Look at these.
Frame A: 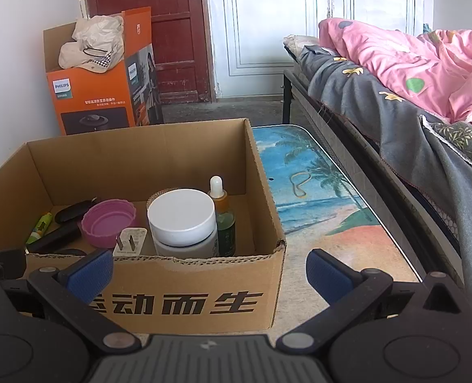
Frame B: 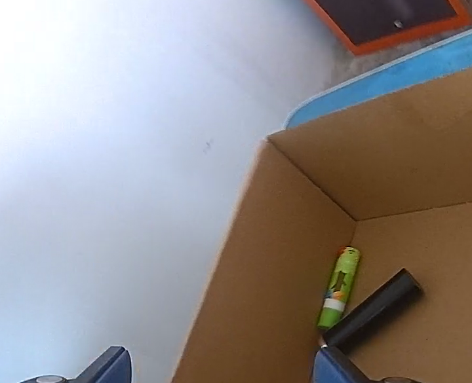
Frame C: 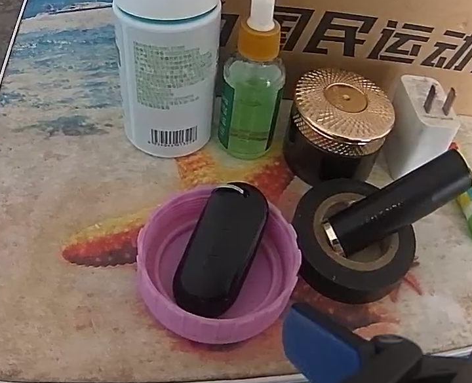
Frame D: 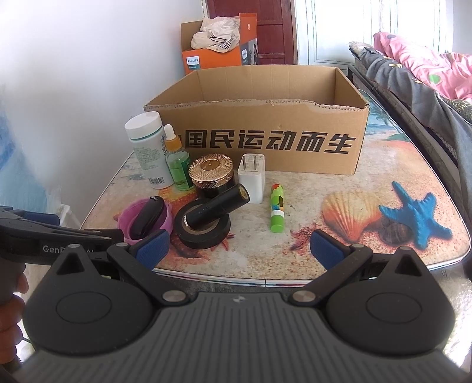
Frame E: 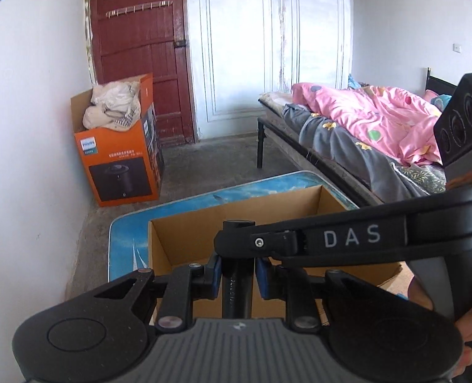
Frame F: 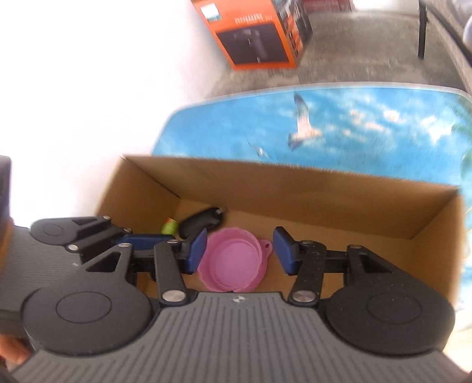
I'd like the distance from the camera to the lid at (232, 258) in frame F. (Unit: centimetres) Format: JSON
{"value_cm": 23.8}
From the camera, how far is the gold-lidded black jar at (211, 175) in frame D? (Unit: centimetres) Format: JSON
{"value_cm": 26.2}
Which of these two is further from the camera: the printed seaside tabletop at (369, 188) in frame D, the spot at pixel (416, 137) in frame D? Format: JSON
{"value": "spot at pixel (416, 137) in frame D"}
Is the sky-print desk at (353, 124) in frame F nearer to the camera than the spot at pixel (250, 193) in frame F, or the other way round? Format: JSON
{"value": "spot at pixel (250, 193) in frame F"}
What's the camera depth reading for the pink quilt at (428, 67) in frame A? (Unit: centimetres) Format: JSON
{"value_cm": 62.4}
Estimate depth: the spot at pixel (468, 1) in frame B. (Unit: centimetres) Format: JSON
{"value_cm": 117.7}
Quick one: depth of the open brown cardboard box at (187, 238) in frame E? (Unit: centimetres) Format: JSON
{"value_cm": 37.5}
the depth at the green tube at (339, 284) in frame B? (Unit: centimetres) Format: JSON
{"value_cm": 37.8}
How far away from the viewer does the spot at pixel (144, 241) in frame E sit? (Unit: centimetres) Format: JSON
{"value_cm": 45.3}
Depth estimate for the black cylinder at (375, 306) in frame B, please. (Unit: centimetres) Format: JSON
{"value_cm": 33.8}
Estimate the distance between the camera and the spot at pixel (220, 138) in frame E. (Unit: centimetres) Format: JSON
{"value_cm": 211.8}
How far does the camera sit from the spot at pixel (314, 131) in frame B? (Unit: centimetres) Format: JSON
{"value_cm": 35.3}
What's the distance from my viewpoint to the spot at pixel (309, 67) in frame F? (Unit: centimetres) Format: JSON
{"value_cm": 102.4}
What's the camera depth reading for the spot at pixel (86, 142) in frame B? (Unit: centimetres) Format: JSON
{"value_cm": 96.0}
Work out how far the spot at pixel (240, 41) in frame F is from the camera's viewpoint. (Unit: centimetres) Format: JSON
{"value_cm": 102.9}
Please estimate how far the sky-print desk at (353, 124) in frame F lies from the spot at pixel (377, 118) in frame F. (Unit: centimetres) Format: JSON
{"value_cm": 3.6}
